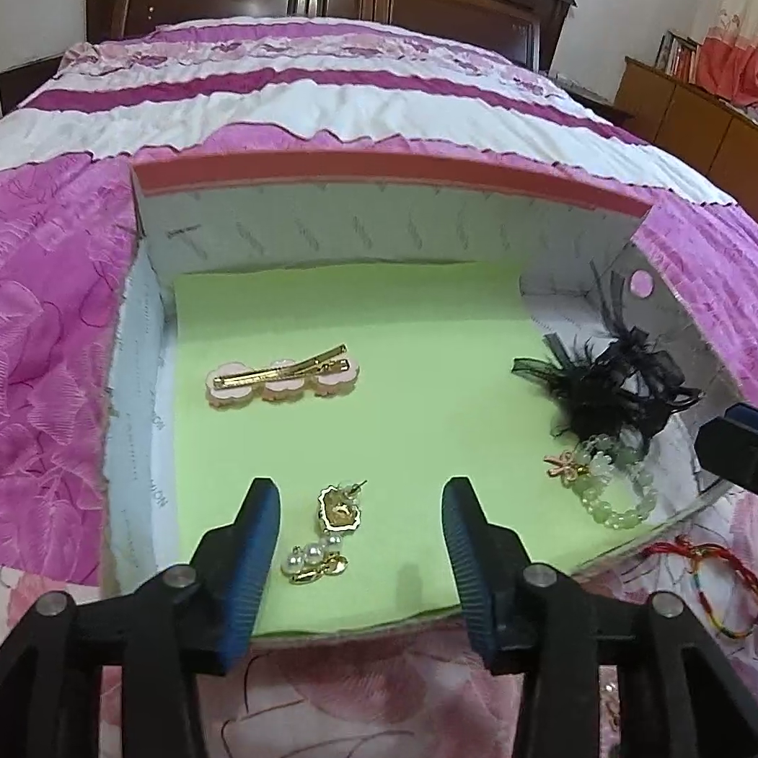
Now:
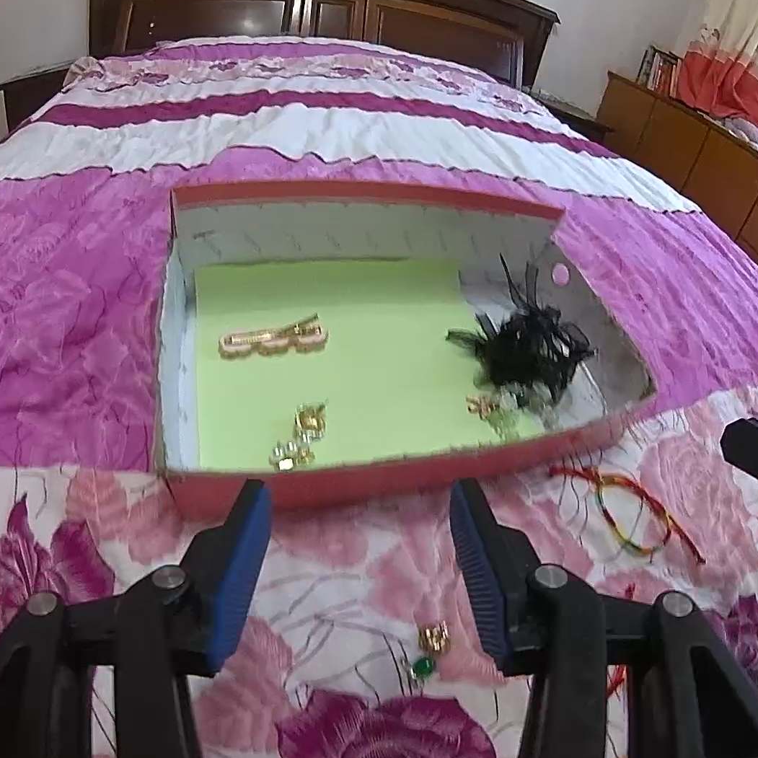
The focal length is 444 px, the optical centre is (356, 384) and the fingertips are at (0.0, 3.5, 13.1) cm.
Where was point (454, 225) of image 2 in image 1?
[520, 217]
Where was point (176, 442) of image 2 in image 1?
[147, 537]
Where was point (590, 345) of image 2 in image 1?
[686, 380]
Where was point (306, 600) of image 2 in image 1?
out of view
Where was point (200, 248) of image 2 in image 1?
[178, 250]
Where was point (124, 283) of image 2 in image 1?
[86, 298]
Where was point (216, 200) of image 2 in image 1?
[197, 182]
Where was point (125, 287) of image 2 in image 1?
[88, 303]
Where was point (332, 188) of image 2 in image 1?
[362, 163]
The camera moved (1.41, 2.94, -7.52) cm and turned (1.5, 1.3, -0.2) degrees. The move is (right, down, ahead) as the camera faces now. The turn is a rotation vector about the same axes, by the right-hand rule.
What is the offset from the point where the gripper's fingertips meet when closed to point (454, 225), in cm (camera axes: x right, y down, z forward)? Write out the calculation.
Same point in image 1: (520, 217)
Lens distortion: too large to triangulate
Estimated depth ~ 28.7 cm
Right of the camera ~ 6.7 cm
Down from the camera ~ -11.0 cm
Offset = (right, down, depth) - fingertips = (6.7, -11.0, 28.7) - (0.0, 3.5, 13.1) = (6.7, -14.5, 15.6) cm
Between the fingers? no
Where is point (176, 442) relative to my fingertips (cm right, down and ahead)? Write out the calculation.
Same point in image 1: (147, 537)
Lens distortion: too large to triangulate
Estimated depth ~ 19.5 cm
Right of the camera ~ -8.5 cm
Down from the camera ~ 2.7 cm
Offset = (right, down, depth) - fingertips = (-8.5, 2.7, 19.5) - (0.0, 3.5, 13.1) = (-8.5, -0.8, 6.4) cm
Between the fingers? no
